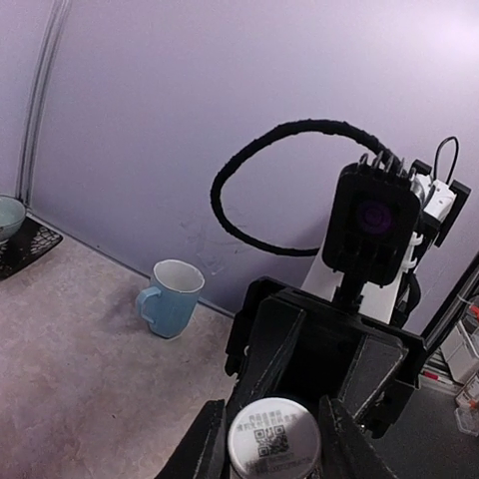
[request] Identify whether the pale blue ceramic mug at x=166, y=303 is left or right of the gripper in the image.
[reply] left
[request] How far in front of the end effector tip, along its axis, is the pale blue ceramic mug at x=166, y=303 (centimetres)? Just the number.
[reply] 35.0
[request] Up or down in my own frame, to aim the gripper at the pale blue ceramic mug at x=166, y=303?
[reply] down
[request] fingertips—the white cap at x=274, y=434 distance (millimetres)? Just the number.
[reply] 12
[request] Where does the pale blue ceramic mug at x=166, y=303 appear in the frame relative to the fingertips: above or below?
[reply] above
